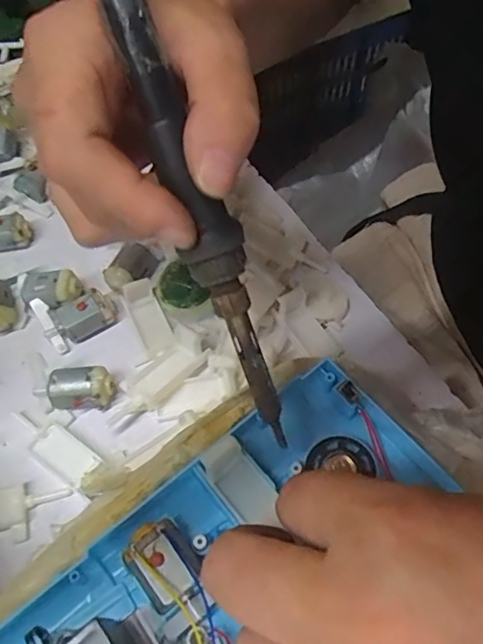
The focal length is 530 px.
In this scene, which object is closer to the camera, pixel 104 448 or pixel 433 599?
pixel 433 599

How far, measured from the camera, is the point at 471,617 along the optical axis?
116 millimetres

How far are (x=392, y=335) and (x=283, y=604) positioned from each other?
0.593ft

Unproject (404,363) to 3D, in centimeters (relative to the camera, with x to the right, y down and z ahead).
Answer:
(8.7, 2.2, 28.0)

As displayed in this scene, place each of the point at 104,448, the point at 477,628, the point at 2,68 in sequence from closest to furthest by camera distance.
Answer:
the point at 477,628, the point at 104,448, the point at 2,68

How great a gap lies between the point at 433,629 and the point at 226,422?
0.396ft

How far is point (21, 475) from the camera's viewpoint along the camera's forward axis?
25.8 centimetres

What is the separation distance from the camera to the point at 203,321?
0.968ft

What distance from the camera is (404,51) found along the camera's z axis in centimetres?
78.2

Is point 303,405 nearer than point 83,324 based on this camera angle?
Yes

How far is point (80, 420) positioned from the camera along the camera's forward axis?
272mm

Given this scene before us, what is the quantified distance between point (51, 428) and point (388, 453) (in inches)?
6.15

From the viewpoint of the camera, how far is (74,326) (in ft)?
0.929

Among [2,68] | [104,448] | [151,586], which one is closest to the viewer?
[151,586]

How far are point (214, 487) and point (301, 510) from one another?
0.063 m

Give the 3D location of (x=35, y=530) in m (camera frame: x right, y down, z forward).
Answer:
(-0.088, 0.089, 0.246)

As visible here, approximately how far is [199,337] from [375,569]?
0.532 ft

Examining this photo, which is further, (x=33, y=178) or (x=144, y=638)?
(x=33, y=178)

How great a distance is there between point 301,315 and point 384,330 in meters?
0.047

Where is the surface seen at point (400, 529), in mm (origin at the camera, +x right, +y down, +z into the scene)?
(38, 49, 126)

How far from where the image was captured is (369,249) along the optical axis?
399mm

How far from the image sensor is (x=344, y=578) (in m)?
0.127

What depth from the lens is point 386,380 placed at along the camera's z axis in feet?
0.900
